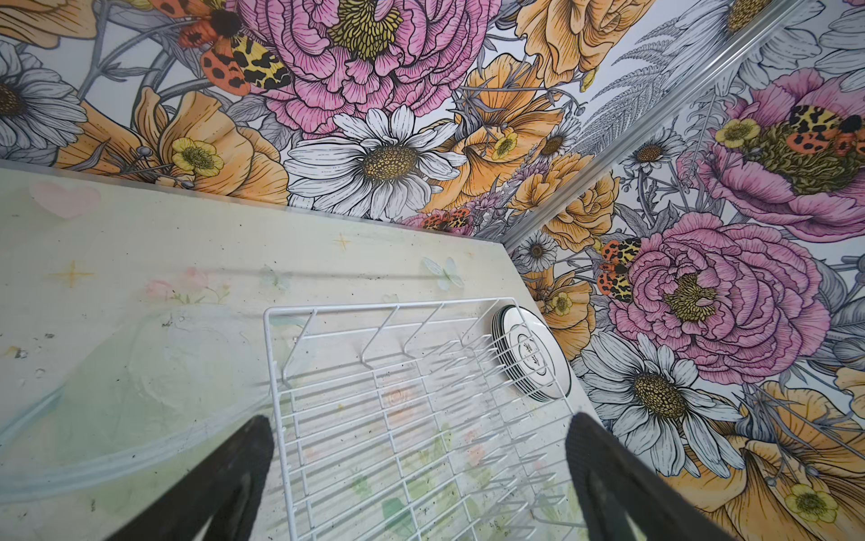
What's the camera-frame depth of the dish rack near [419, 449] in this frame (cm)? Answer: approx. 42.4 cm
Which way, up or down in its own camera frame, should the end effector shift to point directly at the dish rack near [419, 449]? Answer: down
